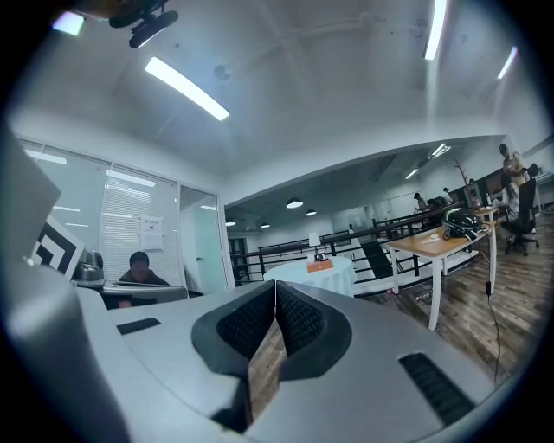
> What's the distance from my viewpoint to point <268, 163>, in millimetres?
2533 millimetres
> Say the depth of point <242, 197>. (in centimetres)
269.7 centimetres
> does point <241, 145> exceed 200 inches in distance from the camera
No
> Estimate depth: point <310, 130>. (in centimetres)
221.2 centimetres
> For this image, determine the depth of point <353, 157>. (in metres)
1.851 metres
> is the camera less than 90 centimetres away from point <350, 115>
No
